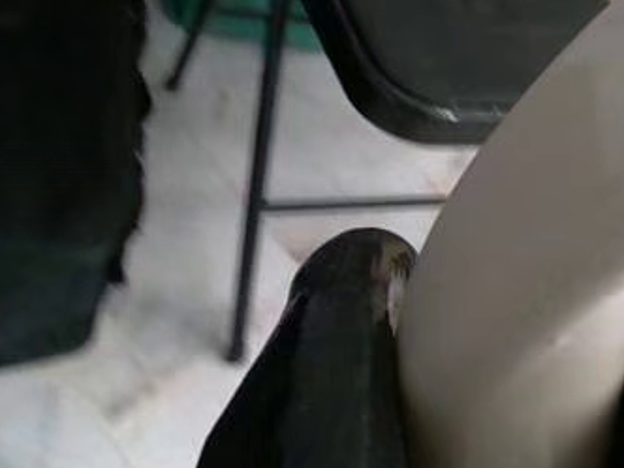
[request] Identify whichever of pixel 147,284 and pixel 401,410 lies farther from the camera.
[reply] Pixel 147,284
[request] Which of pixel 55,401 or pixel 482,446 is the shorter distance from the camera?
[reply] Pixel 482,446
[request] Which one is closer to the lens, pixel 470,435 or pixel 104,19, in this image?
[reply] Pixel 470,435
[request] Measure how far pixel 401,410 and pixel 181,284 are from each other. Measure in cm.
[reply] Roughly 82.0 centimeters
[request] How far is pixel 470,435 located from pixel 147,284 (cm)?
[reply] Roughly 82.0 centimeters
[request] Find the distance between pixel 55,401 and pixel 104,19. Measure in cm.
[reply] Roughly 38.2 centimeters
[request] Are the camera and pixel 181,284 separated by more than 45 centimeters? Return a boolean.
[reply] True
